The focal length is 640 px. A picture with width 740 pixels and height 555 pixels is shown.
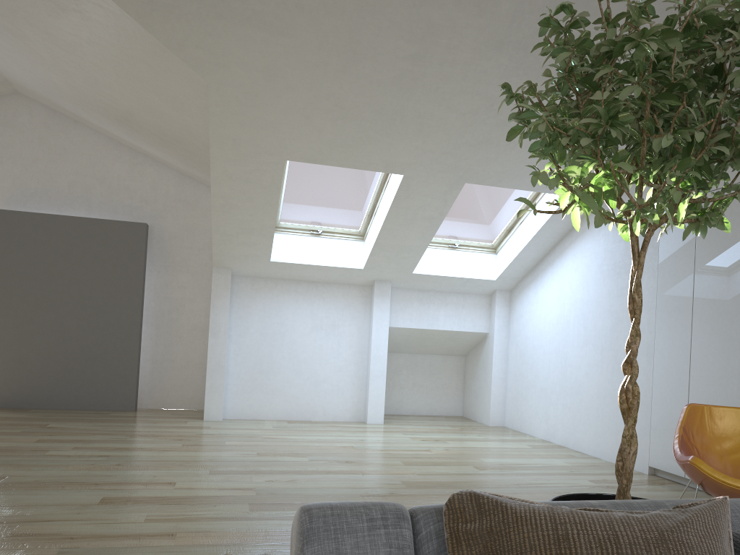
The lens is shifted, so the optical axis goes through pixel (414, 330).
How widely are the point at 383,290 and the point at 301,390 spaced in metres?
1.54

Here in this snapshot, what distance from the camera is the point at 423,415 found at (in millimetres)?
8789

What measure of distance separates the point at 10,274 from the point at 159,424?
2580mm

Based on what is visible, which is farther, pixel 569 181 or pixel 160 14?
pixel 160 14

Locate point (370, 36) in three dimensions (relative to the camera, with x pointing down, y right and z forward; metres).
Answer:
(-1.97, -0.29, 4.29)

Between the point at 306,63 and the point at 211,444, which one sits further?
the point at 211,444

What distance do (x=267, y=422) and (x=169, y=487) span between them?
326 centimetres

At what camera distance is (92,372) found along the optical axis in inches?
294

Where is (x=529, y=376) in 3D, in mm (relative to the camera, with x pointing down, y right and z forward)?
(532, 1347, 7514)

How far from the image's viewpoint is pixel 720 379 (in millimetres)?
4608

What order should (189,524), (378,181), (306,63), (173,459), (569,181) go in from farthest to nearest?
(378,181) → (173,459) → (306,63) → (189,524) → (569,181)

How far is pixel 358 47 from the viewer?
4366mm

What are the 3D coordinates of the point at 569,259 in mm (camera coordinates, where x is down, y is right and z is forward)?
(-757, 1643, 6779)

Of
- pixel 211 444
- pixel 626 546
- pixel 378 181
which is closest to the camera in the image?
pixel 626 546

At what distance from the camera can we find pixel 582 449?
20.8ft

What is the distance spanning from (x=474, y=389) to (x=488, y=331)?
35.2 inches

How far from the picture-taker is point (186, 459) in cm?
493

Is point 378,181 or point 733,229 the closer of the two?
point 733,229

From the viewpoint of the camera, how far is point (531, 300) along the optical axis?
7573 millimetres

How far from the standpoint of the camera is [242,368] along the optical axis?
7.41m

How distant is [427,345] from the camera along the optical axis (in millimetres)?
8535

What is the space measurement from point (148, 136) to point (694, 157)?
21.7 feet

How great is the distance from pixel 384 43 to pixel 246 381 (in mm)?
4343
